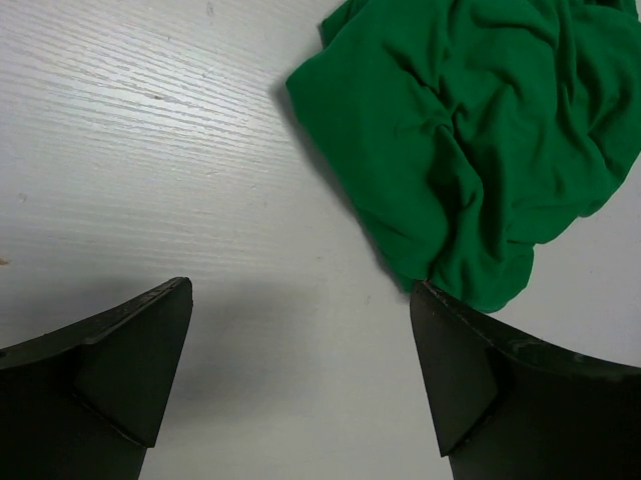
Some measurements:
How much approach distance remains between the fingertips and the green cloth at (475, 124)?
Answer:
12.9 centimeters
Quick one: lateral offset from the jaws to the green cloth at (475, 124)?
Answer:
10.5 centimeters right
